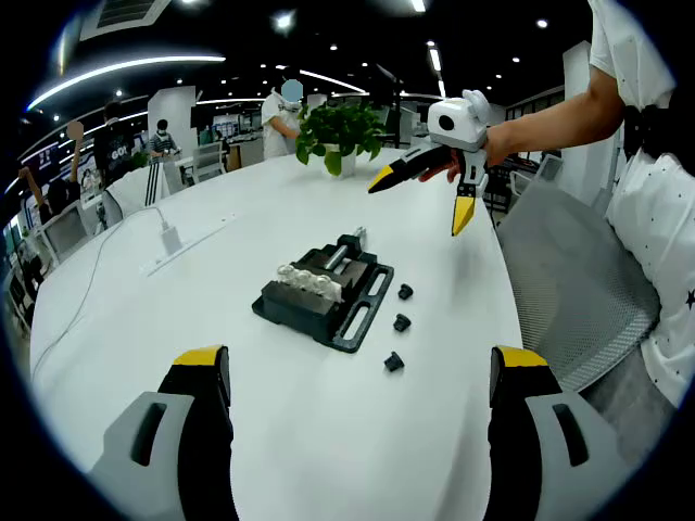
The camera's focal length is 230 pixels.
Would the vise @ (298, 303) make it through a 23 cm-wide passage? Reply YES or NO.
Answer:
YES
